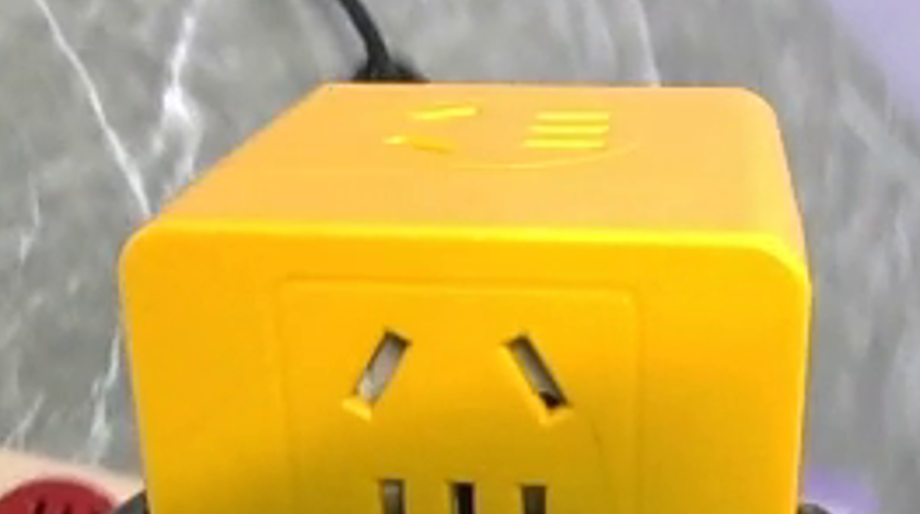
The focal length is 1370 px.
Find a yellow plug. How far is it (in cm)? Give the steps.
Position in the image: (470, 337)
Edge pixels: (142, 440), (799, 451)
Apparent span = sqrt((799 - 142)^2 + (451 - 440)^2) = 657 px
Actual span ≈ 5.7 cm
Depth = focal length * actual span / apparent span = 1370 * 5.7 / 657 = 11.9 cm
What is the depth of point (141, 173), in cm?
41.7
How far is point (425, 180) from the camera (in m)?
0.123
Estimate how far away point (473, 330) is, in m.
0.113
